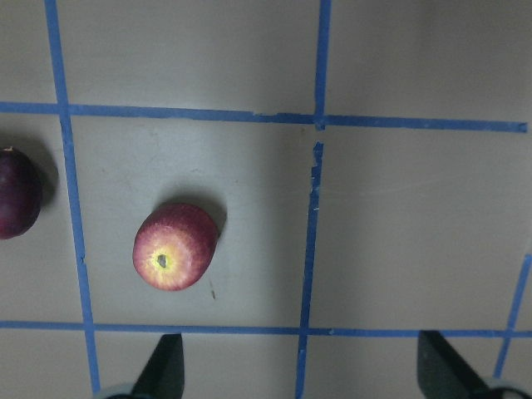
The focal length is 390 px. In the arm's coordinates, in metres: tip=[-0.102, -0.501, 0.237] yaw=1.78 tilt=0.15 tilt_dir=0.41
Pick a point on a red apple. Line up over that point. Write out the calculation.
Red apple: at (174, 245)
Where the gripper would land: (274, 196)
Gap right in the image ≈ -0.089 m
Gap up in the image ≈ -0.026 m
Image right, in the arm's axes = (cos(yaw), sin(yaw)) = (cos(1.78), sin(1.78)) = (-0.208, 0.978)
Image up, in the arm's axes = (-sin(yaw), cos(yaw)) = (-0.978, -0.208)
Move = gap right * image right + gap up * image up = -0.089 * (-0.208, 0.978) + (-0.026) * (-0.978, -0.208) = (0.044, -0.082) m
Target = tip + move = (-0.102, -0.501) + (0.044, -0.082) = (-0.058, -0.583) m
Length of the move = sqrt(0.044^2 + (-0.082)^2) = 0.093 m
Already lined up (within 0.02 m)? 0.093 >= 0.02, so no
